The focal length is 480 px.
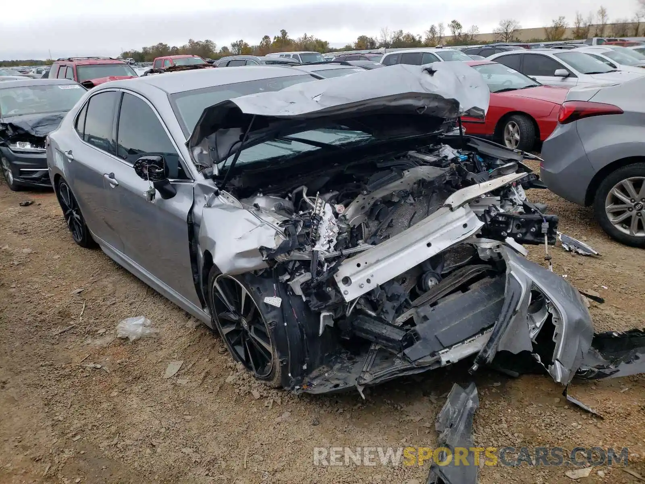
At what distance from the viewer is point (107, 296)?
170 inches

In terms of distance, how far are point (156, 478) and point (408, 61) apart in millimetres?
12926

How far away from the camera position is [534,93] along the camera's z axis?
23.9 feet

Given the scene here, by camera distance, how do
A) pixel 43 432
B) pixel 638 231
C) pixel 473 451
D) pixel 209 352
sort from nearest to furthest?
1. pixel 473 451
2. pixel 43 432
3. pixel 209 352
4. pixel 638 231

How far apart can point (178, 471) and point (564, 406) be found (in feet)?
6.70

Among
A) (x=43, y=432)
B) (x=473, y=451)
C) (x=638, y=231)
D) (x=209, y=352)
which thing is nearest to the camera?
(x=473, y=451)

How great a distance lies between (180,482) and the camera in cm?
239

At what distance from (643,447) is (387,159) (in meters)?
2.16

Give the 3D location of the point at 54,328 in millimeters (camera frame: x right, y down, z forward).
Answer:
(-2159, 697, 3889)

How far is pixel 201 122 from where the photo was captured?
263 cm

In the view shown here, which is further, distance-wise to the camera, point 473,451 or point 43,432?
point 43,432

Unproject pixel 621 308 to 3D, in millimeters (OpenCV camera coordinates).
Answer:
(2098, 466, 3391)

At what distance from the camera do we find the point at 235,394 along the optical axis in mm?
2943

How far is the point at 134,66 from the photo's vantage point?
25328 mm

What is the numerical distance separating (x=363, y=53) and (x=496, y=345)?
21.6 metres

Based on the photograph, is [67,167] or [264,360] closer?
[264,360]

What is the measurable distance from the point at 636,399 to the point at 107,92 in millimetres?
4307

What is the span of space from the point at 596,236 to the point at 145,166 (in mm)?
4029

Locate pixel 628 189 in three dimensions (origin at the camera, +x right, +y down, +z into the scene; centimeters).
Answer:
(266, -46, 420)

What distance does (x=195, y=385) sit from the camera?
10.1 ft

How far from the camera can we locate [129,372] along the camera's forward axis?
3289mm

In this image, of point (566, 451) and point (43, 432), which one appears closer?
point (566, 451)

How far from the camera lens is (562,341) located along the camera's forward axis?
2.38 m
